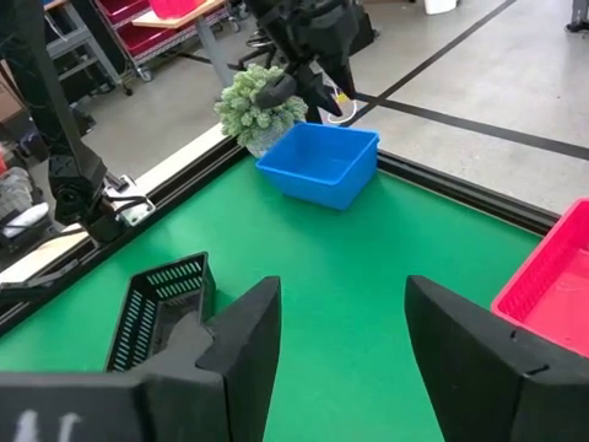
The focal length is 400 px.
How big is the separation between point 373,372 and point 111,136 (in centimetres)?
355.0

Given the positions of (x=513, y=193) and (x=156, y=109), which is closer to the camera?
(x=513, y=193)

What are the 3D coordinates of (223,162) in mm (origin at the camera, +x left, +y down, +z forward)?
(128, -106, 734)

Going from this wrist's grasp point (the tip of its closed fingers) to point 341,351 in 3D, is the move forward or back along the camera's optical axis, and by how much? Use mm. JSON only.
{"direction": "forward", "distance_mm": 297}

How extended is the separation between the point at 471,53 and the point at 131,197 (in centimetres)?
241.8

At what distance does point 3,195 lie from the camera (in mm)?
2570

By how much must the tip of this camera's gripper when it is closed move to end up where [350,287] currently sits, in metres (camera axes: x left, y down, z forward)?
(-0.051, 0.058, 0.350)

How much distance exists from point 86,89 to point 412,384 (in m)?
4.480

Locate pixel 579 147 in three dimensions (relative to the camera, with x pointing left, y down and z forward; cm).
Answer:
(-116.7, -29.9, 158.4)

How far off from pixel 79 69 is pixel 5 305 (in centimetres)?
392.4

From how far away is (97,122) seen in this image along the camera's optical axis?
3.826 metres

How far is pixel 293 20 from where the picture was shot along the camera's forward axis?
44.7 centimetres

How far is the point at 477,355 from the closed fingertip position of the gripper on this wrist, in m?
0.044

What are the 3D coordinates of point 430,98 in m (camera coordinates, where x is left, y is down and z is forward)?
(-0.764, -0.686, 2.216)

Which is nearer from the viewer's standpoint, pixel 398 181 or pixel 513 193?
pixel 398 181

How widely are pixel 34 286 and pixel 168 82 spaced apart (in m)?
3.746

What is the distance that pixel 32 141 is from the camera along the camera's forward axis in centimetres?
341.1

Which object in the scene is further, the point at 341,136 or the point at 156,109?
the point at 156,109

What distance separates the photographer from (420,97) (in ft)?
7.422

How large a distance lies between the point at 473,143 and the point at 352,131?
1.474 metres

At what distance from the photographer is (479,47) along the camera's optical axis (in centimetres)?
245.1

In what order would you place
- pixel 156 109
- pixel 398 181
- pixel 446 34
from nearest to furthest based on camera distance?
pixel 398 181
pixel 446 34
pixel 156 109

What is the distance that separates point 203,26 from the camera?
2.521 metres

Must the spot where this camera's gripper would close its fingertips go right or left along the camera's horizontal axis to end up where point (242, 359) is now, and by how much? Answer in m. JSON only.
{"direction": "left", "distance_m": 0.022}

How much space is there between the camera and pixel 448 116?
6.704ft

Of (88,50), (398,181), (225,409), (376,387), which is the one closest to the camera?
(225,409)

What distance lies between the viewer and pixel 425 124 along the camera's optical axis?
206.1cm
